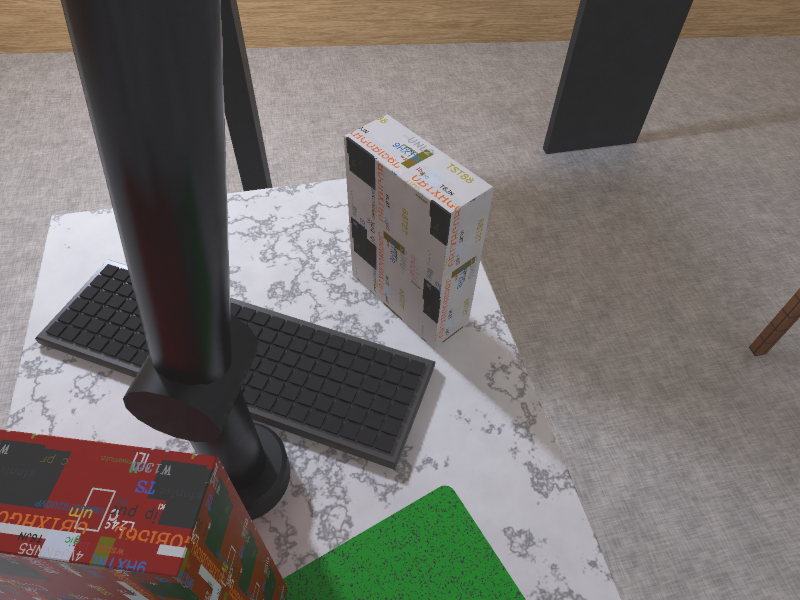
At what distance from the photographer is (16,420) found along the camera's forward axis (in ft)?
2.003

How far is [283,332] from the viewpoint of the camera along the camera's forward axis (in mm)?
670

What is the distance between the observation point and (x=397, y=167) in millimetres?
550

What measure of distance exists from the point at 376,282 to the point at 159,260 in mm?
427

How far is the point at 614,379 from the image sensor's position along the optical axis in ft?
5.148

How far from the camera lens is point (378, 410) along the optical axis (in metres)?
0.608

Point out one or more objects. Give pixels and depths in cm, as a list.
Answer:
- keyboard (285,373): 63.3 cm

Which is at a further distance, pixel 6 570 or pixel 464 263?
pixel 464 263

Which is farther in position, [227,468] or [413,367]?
[413,367]

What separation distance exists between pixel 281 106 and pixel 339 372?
1937 mm

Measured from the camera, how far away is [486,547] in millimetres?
540

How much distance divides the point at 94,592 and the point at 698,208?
2.115m

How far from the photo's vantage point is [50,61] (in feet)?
8.205

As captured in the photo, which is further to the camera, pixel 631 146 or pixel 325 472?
pixel 631 146

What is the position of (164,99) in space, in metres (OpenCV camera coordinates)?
(-0.086, -0.073, 0.213)

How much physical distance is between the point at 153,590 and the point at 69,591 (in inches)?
2.78

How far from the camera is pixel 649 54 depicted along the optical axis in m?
1.929

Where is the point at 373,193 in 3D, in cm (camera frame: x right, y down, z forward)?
(-2.7, -10.8, 59.4)
